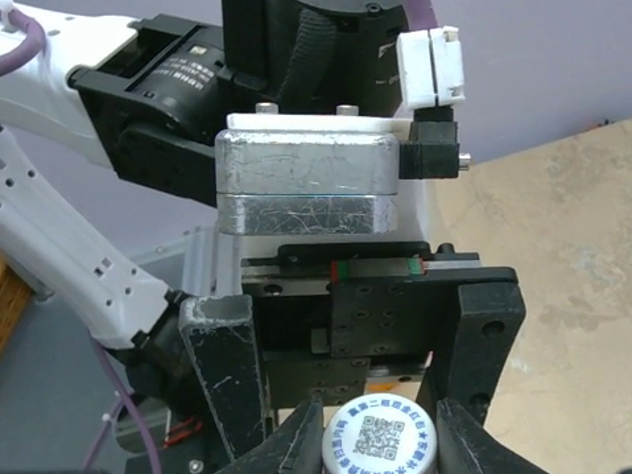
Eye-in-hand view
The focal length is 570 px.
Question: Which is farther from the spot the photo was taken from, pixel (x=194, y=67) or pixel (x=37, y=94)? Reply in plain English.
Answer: Pixel (x=37, y=94) is further away.

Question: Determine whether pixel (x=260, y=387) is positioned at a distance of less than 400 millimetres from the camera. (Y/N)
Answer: Y.

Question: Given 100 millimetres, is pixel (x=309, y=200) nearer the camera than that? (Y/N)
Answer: N.

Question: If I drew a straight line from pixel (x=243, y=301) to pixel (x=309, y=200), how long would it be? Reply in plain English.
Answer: Around 55 millimetres, point to point.

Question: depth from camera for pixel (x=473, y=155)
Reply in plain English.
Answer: 800 millimetres, roughly.

